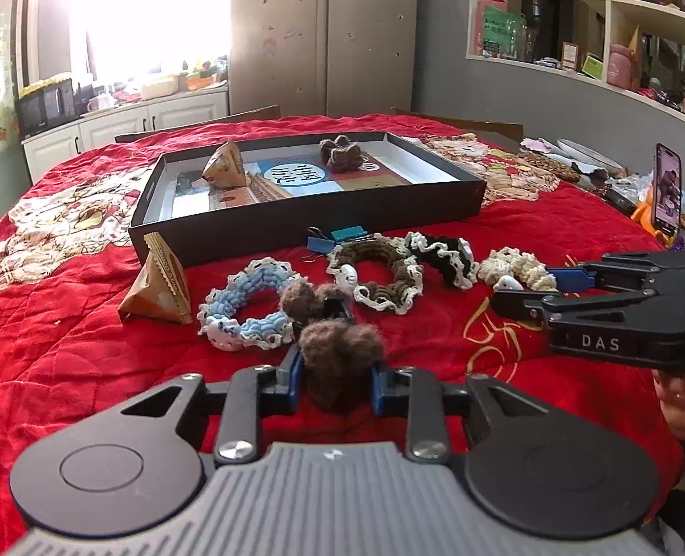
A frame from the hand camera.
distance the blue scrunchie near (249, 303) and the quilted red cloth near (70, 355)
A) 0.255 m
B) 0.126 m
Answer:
B) 0.126 m
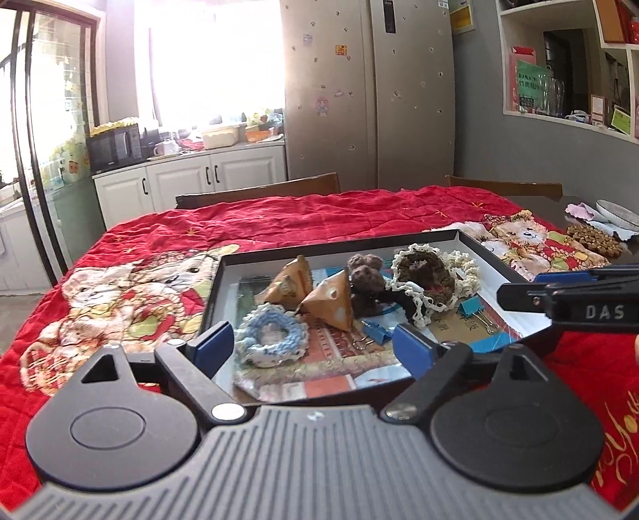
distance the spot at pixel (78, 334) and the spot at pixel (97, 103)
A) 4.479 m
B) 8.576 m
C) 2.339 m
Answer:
C) 2.339 m
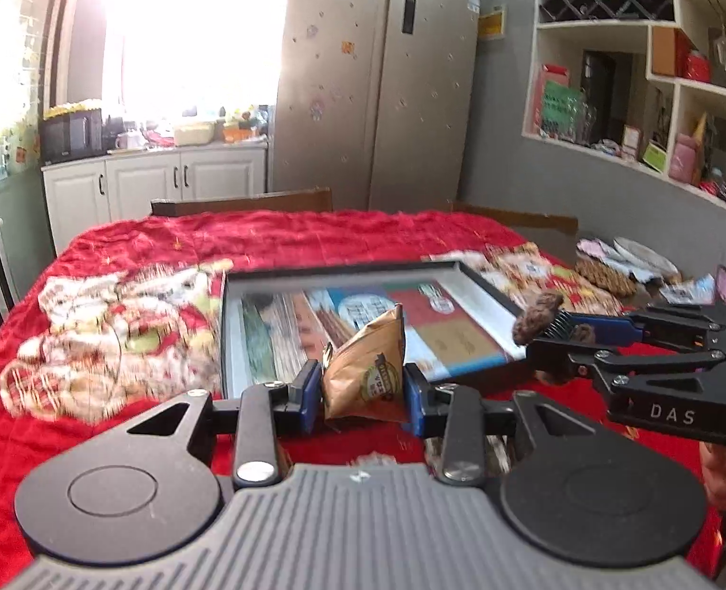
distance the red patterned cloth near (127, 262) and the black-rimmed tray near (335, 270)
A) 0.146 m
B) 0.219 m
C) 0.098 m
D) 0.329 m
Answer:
D) 0.329 m
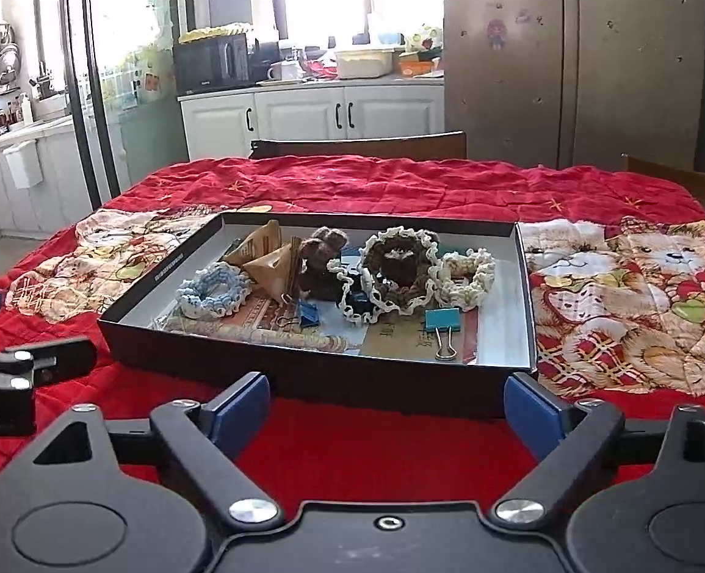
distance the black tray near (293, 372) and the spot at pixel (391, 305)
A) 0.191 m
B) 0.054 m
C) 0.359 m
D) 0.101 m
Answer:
D) 0.101 m
